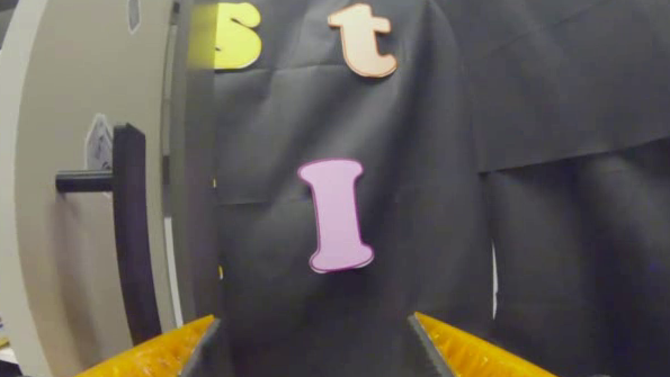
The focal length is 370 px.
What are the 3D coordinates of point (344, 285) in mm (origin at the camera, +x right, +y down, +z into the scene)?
(26, 279, 885)

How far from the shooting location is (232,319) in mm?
815

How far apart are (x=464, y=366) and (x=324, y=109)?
87.1cm

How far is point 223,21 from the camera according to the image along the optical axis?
0.869 metres

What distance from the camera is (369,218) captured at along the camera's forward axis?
0.910 m

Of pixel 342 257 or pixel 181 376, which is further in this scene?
pixel 342 257

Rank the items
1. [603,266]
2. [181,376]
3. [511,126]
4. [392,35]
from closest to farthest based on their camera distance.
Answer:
[181,376], [603,266], [511,126], [392,35]

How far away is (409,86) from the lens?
95.8 centimetres

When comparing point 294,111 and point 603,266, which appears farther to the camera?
point 294,111

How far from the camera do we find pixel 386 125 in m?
0.932

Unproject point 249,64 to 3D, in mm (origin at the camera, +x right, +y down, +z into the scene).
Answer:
(-224, -375, 887)

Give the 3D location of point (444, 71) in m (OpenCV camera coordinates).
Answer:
(0.329, -0.390, 0.981)

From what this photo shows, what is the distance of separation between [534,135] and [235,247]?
804 mm

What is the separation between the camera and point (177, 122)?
326 millimetres

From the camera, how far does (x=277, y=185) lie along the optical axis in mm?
876

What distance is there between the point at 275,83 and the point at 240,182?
0.315 meters

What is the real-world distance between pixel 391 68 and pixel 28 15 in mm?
966

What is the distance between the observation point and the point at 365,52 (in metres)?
0.951

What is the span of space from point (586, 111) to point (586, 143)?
81 millimetres

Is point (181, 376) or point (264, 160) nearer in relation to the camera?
point (181, 376)

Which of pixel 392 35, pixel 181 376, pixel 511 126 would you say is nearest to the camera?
pixel 181 376

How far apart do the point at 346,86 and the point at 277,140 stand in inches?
9.97

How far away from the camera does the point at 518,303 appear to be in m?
0.861
